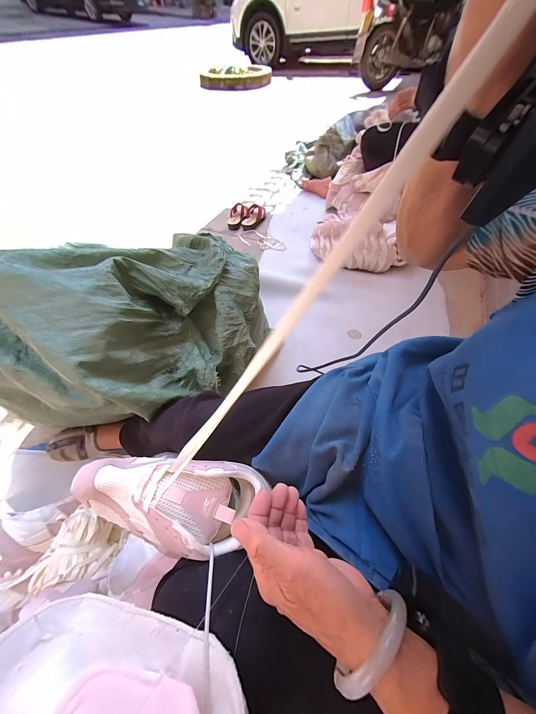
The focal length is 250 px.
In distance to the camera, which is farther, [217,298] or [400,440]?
[217,298]

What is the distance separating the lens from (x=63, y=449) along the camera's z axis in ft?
1.88

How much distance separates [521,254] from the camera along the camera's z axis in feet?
0.71

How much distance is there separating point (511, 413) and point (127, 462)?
43.3 cm

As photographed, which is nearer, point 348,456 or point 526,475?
point 526,475

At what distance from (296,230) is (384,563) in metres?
1.48

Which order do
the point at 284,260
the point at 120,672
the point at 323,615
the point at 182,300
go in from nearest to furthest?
the point at 323,615 → the point at 120,672 → the point at 182,300 → the point at 284,260

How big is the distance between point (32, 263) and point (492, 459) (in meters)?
0.67

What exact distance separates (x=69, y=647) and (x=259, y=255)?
4.268 feet

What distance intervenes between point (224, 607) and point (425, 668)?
17.1 cm

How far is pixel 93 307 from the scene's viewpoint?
1.386ft

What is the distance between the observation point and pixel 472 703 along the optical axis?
149 millimetres

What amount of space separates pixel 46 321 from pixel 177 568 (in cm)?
40.4

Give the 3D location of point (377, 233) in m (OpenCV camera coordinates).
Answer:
(0.464, -0.524, 1.081)

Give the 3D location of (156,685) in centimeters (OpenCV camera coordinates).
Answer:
(-9.2, 27.1, 20.9)

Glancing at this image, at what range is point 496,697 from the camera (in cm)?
15.5

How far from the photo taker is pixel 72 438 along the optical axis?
58.5 centimetres

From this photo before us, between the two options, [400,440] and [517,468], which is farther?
[400,440]

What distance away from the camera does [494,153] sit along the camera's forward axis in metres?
0.13

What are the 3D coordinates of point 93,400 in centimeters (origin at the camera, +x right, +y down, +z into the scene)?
(-31.3, 7.8, 45.6)

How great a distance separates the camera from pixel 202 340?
610 millimetres

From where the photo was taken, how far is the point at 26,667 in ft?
0.72

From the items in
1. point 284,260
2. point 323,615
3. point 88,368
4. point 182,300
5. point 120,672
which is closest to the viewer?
point 323,615
